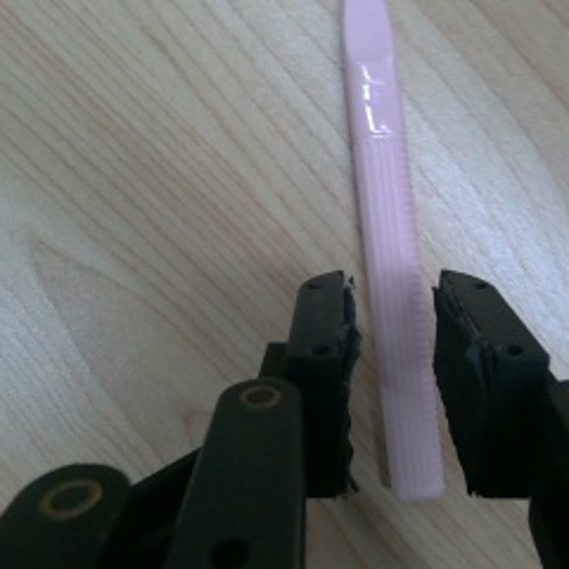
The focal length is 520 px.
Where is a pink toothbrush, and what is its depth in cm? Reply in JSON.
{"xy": [385, 238], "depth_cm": 12.5}
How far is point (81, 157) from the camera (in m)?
0.13
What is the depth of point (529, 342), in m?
0.08
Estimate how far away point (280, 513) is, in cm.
5.2
